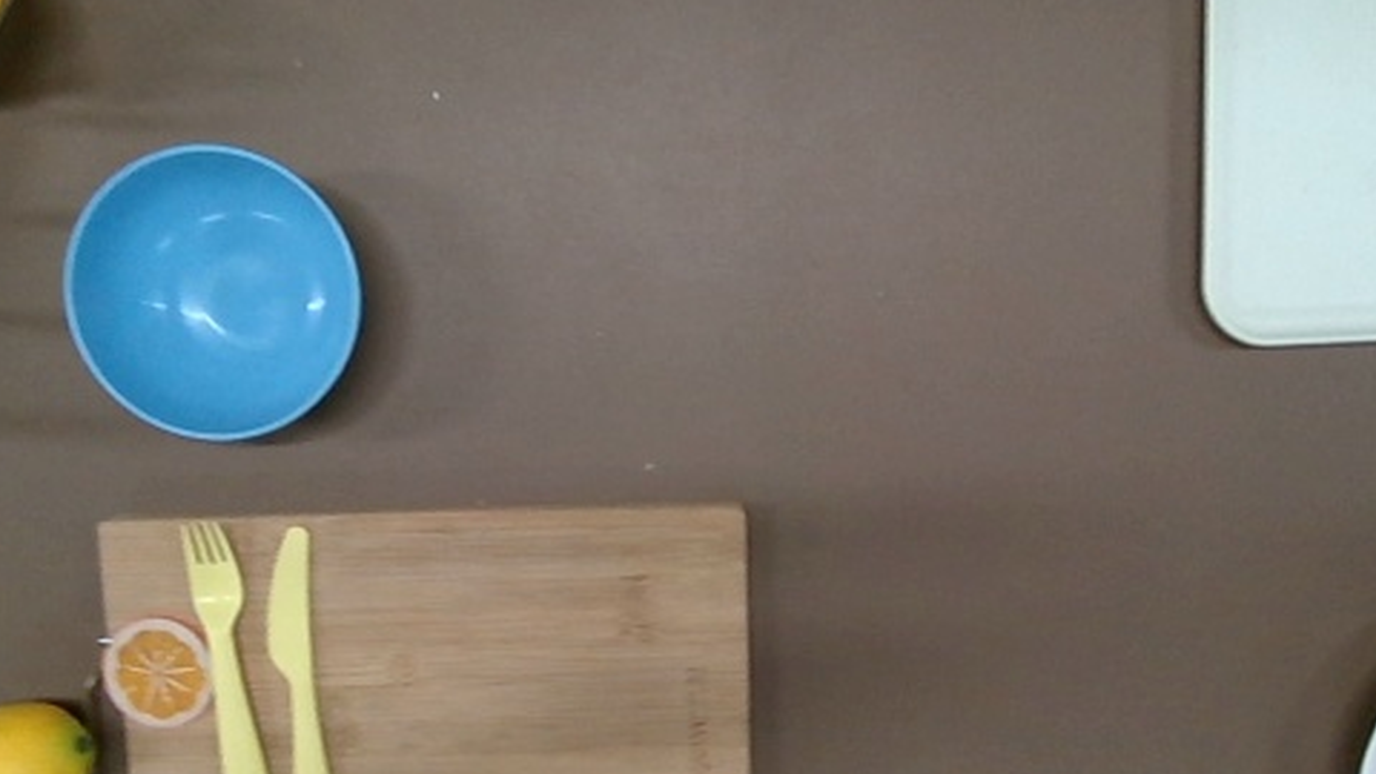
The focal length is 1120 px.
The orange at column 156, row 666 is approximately 2 inches in width.
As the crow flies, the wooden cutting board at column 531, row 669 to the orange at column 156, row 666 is 8 inches.
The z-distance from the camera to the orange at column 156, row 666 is 22 inches.
